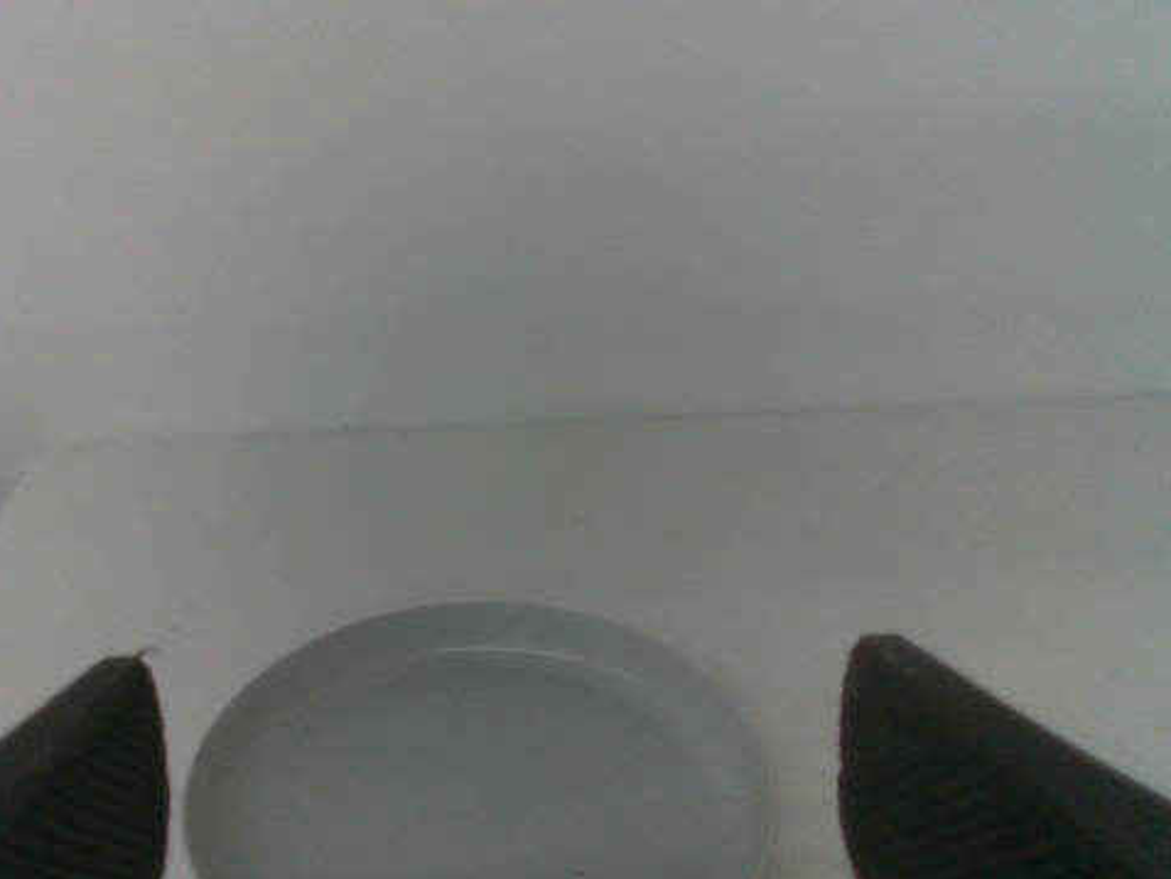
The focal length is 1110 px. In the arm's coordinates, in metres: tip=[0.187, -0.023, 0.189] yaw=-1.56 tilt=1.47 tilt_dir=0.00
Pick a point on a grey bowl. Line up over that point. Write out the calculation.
Grey bowl: at (477, 774)
Spot straight below the gripper: below the image
Offset right in the image ≈ 0.005 m
Offset up in the image ≈ 0.205 m
Image right, in the arm's axes = (cos(yaw), sin(yaw)) = (cos(-1.56), sin(-1.56)) = (0.011, -1.000)
Image up, in the arm's axes = (-sin(yaw), cos(yaw)) = (1.000, 0.011)
Move = offset right · image right + offset up · image up = 0.005 · (0.011, -1.000) + 0.205 · (1.000, 0.011) = (0.205, -0.003) m
Target = tip + move = (0.187, -0.023) + (0.205, -0.003) = (0.392, -0.026) m
Distance to move = √(0.205² + (-0.003)²) = 0.205 m
Lined up already (within 0.02 m)? 0.205 ≥ 0.02, so no
